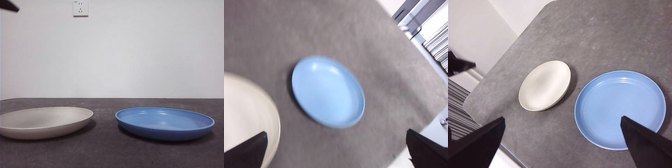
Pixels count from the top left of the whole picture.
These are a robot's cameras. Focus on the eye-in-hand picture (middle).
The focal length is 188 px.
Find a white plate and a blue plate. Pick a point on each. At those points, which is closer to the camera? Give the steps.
White plate: pixel (235, 115), depth ≈ 33.5 cm
Blue plate: pixel (327, 91), depth ≈ 48.0 cm
Compare the depths: 33.5 < 48.0
Closer: white plate
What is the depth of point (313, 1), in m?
0.705
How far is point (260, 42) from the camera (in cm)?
45.8
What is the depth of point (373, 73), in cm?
65.0
